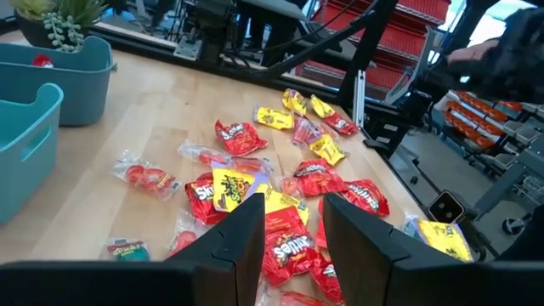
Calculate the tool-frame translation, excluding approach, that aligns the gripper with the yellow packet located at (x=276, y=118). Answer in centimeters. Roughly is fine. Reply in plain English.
In the gripper's frame, pointing the fingers straight at the yellow packet located at (x=276, y=118) calls for a shift of 1 centimeter left and 6 centimeters down.

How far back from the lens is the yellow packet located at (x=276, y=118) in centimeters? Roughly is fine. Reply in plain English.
Seen from the camera, the yellow packet located at (x=276, y=118) lies at a depth of 53 centimeters.

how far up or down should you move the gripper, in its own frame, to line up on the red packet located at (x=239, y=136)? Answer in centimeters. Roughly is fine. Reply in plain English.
The gripper's vertical error to the red packet located at (x=239, y=136), expressed in its own frame, is 6 centimeters down.

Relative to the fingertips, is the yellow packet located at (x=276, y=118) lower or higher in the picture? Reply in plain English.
The yellow packet located at (x=276, y=118) is higher in the picture.

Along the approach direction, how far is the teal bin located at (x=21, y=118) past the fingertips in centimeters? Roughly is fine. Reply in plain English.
The gripper's remaining advance to be level with the teal bin located at (x=21, y=118) is 17 centimeters.

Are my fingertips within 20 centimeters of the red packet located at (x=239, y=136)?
no

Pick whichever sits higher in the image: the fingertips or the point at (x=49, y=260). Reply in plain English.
In the image, the fingertips appear higher than the point at (x=49, y=260).

